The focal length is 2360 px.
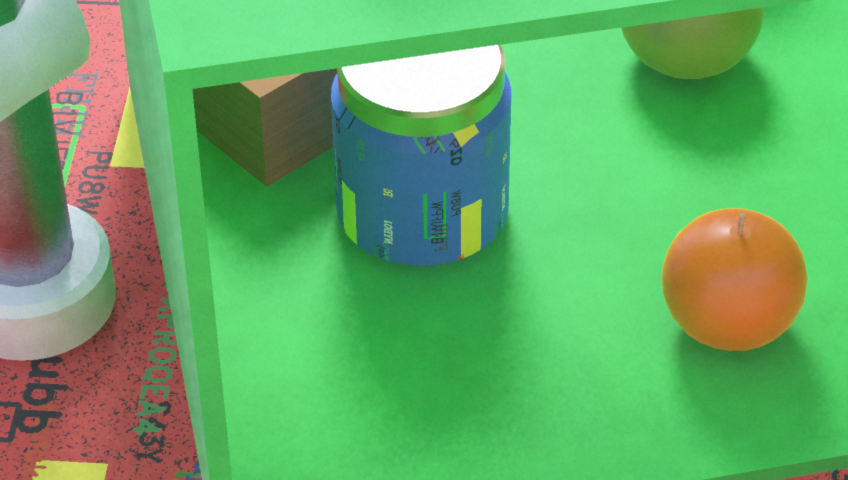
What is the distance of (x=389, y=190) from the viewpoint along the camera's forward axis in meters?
1.051

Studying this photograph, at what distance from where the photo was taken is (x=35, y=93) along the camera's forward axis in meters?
0.972

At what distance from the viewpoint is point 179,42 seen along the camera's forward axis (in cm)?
79.2

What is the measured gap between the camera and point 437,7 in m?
0.805

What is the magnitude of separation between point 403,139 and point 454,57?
0.045 m

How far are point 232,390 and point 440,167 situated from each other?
0.439 feet

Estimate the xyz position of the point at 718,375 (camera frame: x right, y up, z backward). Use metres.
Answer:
(0.130, -0.060, -1.040)

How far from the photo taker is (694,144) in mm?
1146

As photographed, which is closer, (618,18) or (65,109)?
(618,18)

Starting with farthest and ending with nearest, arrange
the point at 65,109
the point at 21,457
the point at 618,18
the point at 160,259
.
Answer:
the point at 65,109, the point at 160,259, the point at 21,457, the point at 618,18

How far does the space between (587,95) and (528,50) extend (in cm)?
4.5

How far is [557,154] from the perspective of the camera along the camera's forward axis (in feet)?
3.746

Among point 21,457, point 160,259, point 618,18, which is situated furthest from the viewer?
point 160,259

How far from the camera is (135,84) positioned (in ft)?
3.584

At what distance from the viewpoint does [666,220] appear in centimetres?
110.9

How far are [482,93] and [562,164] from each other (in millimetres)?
118

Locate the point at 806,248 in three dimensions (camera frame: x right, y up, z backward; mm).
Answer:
(177, -4, -1095)

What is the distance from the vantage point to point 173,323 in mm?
1075

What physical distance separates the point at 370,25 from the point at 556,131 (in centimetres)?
36.5

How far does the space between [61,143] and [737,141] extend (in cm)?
33.1

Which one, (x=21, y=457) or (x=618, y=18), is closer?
(x=618, y=18)

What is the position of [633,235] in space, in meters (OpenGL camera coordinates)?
(0.098, 0.002, -1.102)

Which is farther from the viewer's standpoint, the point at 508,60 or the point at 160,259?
the point at 508,60
